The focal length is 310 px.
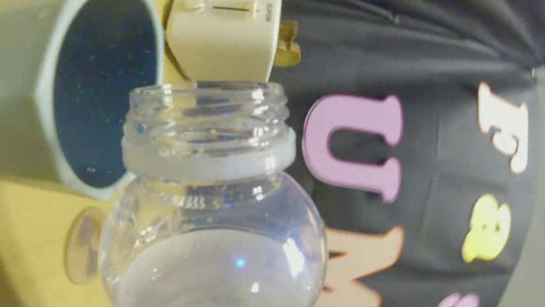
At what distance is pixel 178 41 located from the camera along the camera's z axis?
1.313 feet

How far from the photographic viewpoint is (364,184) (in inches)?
33.60

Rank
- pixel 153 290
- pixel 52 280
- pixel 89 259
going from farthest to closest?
1. pixel 89 259
2. pixel 52 280
3. pixel 153 290

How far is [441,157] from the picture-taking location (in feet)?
2.921

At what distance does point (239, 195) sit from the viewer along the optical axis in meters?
0.075

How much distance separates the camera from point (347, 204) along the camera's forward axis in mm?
842

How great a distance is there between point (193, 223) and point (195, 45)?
1.315ft

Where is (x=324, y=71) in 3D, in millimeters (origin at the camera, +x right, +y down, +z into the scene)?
(156, -277, 882)

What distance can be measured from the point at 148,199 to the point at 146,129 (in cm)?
2.1

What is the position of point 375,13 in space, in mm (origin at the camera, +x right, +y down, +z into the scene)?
(358, -545, 909)

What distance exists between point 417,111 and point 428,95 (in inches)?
3.43

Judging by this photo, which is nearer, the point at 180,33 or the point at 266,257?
the point at 266,257

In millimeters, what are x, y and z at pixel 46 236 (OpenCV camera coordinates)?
(-168, 66, 181)

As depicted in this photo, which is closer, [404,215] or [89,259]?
[89,259]

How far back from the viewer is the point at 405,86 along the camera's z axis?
90.3cm

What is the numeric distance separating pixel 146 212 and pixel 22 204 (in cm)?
15.5

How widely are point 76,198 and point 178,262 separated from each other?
21.4 cm

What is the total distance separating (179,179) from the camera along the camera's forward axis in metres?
0.068

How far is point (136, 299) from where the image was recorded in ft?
0.223

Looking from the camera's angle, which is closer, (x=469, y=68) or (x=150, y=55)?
(x=150, y=55)

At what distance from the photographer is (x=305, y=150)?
85.0 cm

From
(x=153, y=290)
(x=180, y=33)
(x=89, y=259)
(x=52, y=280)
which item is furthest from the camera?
(x=180, y=33)

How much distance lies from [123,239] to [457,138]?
1063 mm
